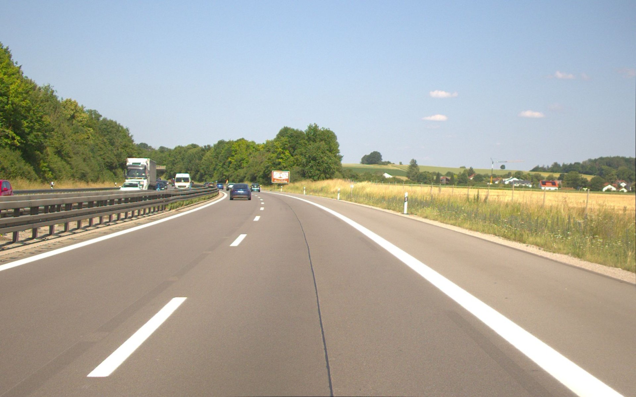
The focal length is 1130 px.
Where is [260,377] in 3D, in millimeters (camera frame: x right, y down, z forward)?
(-421, 1395, 8706)

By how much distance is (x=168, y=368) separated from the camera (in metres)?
9.09

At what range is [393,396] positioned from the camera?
7889 mm

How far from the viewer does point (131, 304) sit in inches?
542

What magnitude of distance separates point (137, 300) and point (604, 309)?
5674mm

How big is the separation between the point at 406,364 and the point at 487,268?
1017 centimetres

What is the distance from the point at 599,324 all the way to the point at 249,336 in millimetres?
3781

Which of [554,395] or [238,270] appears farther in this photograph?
[238,270]

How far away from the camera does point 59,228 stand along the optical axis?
3225 centimetres

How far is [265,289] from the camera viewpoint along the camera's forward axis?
1549 cm

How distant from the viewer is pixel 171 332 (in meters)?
11.2

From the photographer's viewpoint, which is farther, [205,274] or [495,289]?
[205,274]

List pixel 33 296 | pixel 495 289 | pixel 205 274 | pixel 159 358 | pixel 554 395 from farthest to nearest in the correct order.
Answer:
pixel 205 274, pixel 495 289, pixel 33 296, pixel 159 358, pixel 554 395

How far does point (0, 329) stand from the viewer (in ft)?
37.4

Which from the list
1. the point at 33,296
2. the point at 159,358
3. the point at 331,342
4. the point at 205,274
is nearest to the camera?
the point at 159,358

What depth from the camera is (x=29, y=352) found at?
982 cm

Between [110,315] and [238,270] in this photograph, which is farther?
[238,270]

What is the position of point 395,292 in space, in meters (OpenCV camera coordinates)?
(1.08, 1.32, 15.44)

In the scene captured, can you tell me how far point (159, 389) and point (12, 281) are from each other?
912 cm

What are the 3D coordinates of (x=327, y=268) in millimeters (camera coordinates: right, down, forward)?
(195, 1236, 19167)

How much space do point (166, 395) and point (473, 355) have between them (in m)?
3.10

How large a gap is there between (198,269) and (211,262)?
4.97ft

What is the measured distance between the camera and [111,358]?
9.58m
